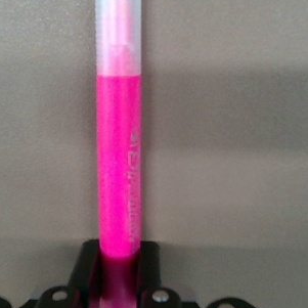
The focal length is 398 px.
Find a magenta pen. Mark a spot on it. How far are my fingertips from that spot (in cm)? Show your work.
Where the fingertips would meet: pixel (122, 268), depth ≈ 16.4 cm
Magenta pen: pixel (119, 143), depth ≈ 13.0 cm
Ahead = object depth − fingertip depth = 13.0 − 16.4 = -3.4 cm
Right of the fingertips ≈ 0.1 cm
Down from the fingertips ≈ -5.3 cm
Total distance = √(ahead² + right² + down²) = √((-3.4)² + 0.1² + (-5.3)²) = 6.3 cm
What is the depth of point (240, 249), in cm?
15.4
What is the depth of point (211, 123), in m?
0.14
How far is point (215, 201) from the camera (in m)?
0.15
